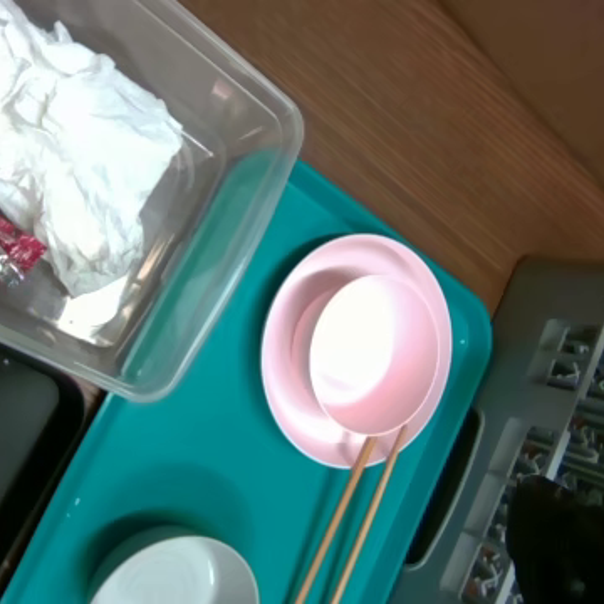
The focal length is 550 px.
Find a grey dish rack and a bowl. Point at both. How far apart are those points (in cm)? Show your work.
Grey dish rack: pixel (601, 334), depth: about 44.3 cm
Bowl: pixel (168, 564), depth: about 38.4 cm
Difference across the image: about 38.0 cm
Depth difference = 44.3 - 38.4 = 5.9 cm
Total distance = sqrt(difference across the image^2 + depth difference^2) = sqrt(38.0^2 + 5.9^2) = 38.5 cm
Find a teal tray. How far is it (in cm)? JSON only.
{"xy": [187, 460], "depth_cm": 39.6}
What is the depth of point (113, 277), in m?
0.35
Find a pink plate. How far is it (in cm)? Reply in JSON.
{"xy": [358, 257], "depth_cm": 43.5}
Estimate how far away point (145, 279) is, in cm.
37.2
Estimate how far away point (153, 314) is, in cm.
36.7
